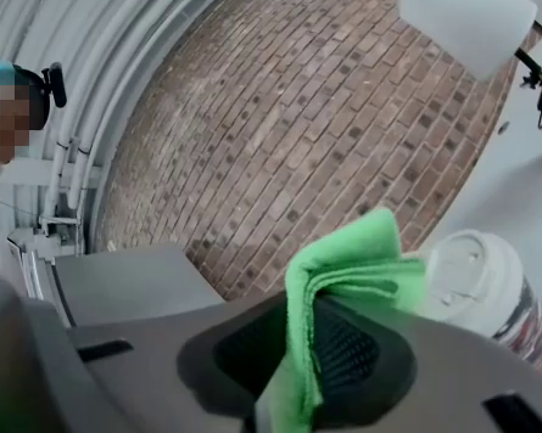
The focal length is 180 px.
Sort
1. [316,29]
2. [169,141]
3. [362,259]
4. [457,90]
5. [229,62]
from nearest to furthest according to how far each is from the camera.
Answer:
1. [362,259]
2. [457,90]
3. [316,29]
4. [229,62]
5. [169,141]

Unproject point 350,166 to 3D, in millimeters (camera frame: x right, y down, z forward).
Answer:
(261, -168, 554)

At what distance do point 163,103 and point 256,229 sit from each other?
96.7 centimetres

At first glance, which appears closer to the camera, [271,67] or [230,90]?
[271,67]

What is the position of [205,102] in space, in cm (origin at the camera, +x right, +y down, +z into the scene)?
(-34.1, -54.6, 79.8)

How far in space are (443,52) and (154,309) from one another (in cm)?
140.0

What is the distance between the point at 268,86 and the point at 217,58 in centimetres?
41.8

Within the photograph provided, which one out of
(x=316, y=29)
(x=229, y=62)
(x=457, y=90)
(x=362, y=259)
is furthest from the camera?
(x=229, y=62)

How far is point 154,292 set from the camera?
56.3cm

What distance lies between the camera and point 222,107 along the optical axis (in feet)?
2.477

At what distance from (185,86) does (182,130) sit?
0.278 meters

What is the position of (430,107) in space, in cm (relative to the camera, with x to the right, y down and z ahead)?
(54.1, -37.6, 41.9)

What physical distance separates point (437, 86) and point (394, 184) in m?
0.428

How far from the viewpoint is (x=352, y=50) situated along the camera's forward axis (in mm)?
506

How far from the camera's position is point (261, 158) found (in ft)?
2.248

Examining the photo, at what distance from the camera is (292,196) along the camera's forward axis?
0.644 metres

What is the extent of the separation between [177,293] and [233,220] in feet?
1.126

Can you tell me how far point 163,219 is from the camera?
0.942 m

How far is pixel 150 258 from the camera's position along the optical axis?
0.658 m

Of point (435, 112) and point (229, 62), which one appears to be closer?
point (435, 112)

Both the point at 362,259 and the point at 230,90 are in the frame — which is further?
the point at 230,90

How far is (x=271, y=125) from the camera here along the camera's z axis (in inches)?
26.06

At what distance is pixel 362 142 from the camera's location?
53.1 centimetres
